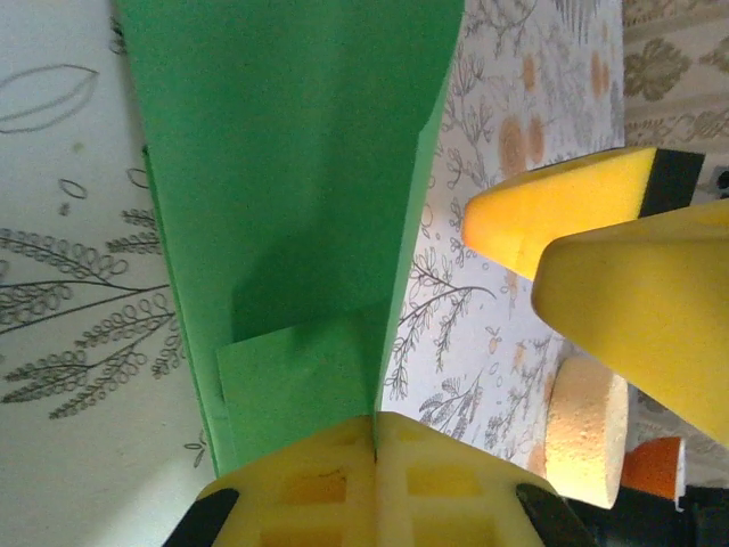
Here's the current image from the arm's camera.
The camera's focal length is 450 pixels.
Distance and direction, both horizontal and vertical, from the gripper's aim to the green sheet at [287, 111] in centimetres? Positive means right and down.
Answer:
-2.0, -6.1
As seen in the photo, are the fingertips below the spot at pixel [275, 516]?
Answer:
no
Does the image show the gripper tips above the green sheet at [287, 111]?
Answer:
no
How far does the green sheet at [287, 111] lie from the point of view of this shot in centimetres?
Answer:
10.1
